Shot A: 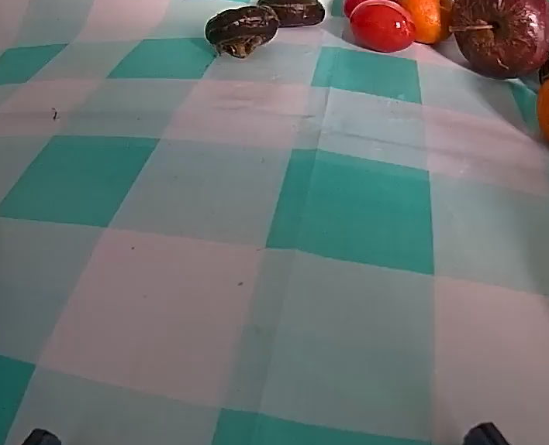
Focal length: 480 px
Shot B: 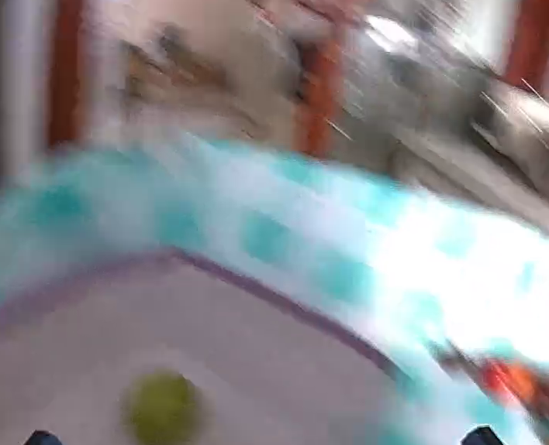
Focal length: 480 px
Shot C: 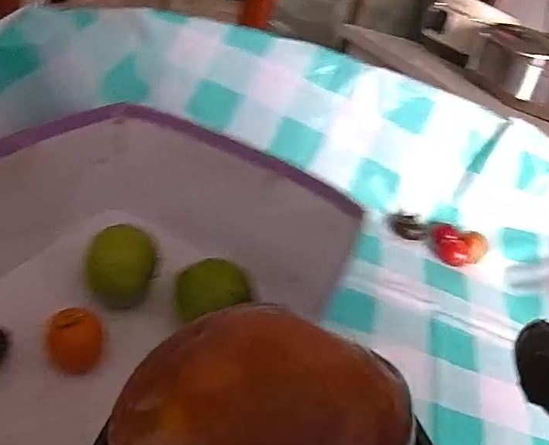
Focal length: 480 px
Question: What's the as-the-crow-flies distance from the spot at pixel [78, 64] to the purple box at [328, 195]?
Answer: Approximately 24.2cm

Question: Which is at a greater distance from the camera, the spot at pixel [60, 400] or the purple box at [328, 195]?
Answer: The purple box at [328, 195]

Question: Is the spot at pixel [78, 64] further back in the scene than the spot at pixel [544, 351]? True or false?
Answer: True

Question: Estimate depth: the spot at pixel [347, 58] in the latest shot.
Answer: Approximately 57.6cm

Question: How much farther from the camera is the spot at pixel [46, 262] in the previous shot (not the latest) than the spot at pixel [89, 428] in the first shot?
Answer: 28.3cm

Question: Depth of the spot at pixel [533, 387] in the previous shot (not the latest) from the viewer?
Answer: Approximately 47.7cm

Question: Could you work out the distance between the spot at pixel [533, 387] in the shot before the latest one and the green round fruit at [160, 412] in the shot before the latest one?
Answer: Approximately 41.9cm

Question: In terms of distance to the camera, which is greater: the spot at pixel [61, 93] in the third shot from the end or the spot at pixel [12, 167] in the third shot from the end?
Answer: The spot at pixel [61, 93] in the third shot from the end

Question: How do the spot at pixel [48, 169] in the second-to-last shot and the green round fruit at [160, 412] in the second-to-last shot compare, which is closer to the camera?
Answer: The green round fruit at [160, 412] in the second-to-last shot

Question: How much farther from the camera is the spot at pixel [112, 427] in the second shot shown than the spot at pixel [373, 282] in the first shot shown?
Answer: 23.1cm

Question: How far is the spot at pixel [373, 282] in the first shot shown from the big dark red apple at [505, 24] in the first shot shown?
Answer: Approximately 17.1cm

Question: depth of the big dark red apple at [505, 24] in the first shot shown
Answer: Approximately 21.5cm

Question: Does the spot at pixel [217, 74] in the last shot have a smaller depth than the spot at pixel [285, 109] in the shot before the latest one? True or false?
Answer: True

